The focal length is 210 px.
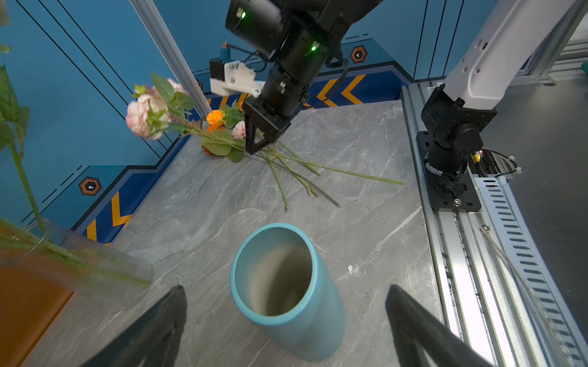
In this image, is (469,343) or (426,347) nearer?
(426,347)

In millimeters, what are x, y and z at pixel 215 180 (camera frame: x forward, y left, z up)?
(579, 201, -2)

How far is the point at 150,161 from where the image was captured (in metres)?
0.668

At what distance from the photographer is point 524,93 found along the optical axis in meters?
0.483

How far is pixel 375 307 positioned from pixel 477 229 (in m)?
0.208

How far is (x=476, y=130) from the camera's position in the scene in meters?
0.311

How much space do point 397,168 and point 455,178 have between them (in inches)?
3.95

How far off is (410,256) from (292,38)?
1.143 ft

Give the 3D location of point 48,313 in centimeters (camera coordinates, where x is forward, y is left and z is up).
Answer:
(45.5, 52.7, -27.9)

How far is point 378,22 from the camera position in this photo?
52.9cm

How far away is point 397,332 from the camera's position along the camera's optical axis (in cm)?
8.7

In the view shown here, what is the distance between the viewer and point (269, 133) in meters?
0.298

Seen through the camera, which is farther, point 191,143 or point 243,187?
point 191,143

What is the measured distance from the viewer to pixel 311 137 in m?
0.584

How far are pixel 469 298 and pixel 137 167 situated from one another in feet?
2.667

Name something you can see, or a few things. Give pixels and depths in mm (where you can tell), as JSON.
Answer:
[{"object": "pink flower", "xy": [143, 114], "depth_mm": 323}, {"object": "empty blue vase", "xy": [286, 286]}, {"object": "clear glass vase", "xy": [96, 273]}]

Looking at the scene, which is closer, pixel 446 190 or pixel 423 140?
pixel 446 190

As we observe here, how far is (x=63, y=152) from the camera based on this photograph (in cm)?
47.4
